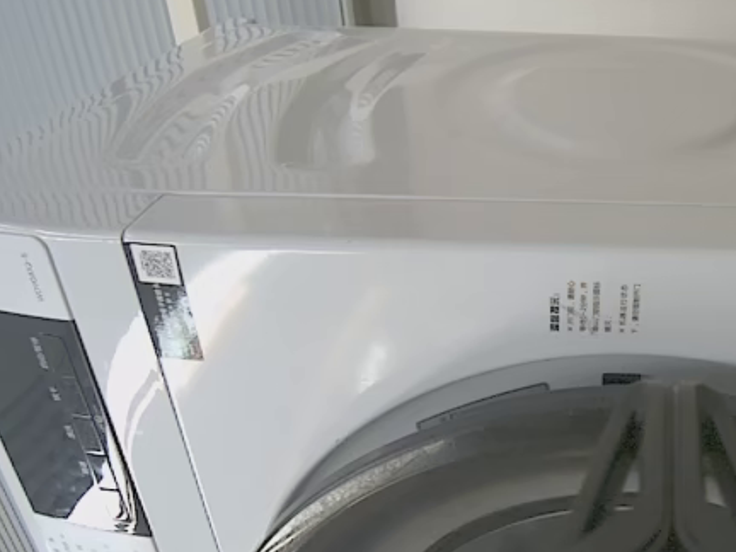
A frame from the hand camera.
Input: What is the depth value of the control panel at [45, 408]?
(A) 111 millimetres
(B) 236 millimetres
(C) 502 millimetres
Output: C
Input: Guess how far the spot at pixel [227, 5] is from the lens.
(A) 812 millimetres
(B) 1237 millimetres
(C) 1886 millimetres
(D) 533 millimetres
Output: B
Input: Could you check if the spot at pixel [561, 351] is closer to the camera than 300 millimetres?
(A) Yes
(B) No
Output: B
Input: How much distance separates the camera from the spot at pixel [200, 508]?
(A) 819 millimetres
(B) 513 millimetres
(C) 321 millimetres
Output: B
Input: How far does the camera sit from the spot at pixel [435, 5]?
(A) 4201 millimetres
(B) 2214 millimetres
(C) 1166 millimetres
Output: C
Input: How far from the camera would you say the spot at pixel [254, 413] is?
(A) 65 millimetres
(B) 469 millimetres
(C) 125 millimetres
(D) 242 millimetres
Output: B
